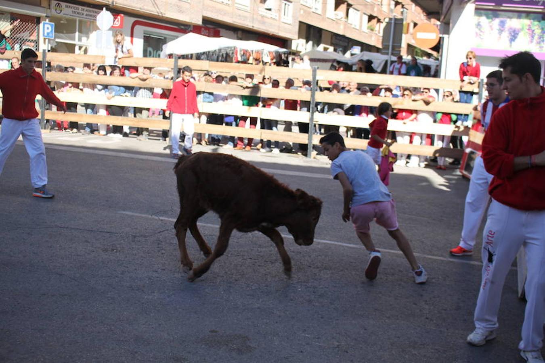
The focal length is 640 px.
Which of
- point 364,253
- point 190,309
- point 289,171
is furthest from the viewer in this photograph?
point 289,171

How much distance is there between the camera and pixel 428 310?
5320mm

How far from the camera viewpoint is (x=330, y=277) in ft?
19.8

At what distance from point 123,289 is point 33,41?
2597 centimetres

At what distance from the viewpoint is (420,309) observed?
533 cm

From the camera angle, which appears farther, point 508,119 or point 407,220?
point 407,220

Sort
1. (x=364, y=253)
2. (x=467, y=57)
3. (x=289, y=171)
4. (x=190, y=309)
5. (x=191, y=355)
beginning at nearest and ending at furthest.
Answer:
(x=191, y=355), (x=190, y=309), (x=364, y=253), (x=289, y=171), (x=467, y=57)

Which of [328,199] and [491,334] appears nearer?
[491,334]

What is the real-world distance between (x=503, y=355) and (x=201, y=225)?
4.21 m

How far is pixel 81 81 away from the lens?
57.6 ft

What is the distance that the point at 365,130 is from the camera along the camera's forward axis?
1606 centimetres

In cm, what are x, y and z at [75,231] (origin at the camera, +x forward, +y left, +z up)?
(701, 218, -55)

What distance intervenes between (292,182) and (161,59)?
290 inches

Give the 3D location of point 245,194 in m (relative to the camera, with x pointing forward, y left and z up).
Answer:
(5.50, 0.23, -0.11)

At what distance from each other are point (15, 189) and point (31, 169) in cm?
68

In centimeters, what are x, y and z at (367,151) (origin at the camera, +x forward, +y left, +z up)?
(1082, -162, 51)

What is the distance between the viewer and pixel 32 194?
881 centimetres

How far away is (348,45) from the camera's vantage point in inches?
2370

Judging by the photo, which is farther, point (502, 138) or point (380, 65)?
point (380, 65)

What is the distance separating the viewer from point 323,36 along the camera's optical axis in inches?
2156

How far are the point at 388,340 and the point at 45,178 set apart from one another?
579 centimetres

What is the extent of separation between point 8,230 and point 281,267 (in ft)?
9.86

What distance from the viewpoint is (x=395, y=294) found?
5668mm
